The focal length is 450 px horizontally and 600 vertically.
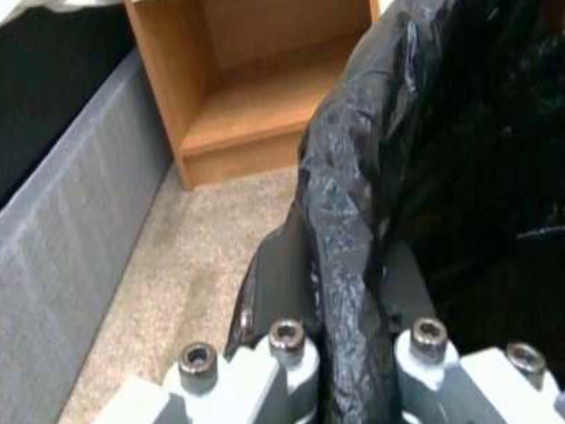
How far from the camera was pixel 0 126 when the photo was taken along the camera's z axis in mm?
584

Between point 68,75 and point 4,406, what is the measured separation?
405mm

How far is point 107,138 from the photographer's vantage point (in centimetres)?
74.8

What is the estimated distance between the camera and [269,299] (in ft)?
0.335

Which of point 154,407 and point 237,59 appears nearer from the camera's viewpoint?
point 154,407

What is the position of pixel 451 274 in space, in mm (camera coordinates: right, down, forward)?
(76, 21, 198)

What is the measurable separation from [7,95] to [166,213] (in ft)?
1.015

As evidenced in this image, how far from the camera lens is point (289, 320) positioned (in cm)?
9.4

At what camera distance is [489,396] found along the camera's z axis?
7.3 centimetres

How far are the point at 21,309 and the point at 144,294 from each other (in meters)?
0.191

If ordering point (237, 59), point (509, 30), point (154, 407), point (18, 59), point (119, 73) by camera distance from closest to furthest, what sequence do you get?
point (154, 407) < point (509, 30) < point (18, 59) < point (119, 73) < point (237, 59)

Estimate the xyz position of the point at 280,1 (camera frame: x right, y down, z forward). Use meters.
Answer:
(-0.004, -0.357, 1.019)

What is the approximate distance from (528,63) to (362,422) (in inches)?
5.48

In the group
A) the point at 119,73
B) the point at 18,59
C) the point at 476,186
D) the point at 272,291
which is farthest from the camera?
the point at 119,73

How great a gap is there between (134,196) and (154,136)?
13.6 centimetres

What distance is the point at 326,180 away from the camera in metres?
0.113

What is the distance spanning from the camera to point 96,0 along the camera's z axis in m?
0.752

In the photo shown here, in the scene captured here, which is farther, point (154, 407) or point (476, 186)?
point (476, 186)

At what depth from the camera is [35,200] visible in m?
0.585

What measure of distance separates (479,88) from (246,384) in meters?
0.132

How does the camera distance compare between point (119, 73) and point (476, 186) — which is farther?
point (119, 73)

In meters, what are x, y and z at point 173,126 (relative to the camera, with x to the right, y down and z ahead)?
(-0.201, -0.117, 0.828)

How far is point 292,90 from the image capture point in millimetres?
899
